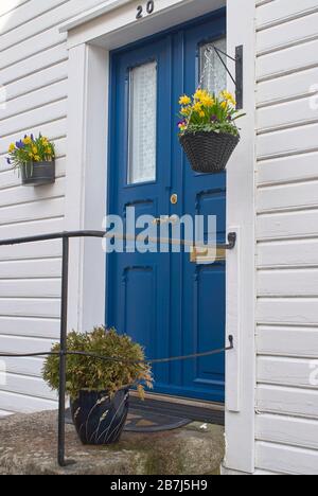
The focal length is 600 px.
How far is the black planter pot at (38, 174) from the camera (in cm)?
421.5
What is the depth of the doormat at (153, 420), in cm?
312.1
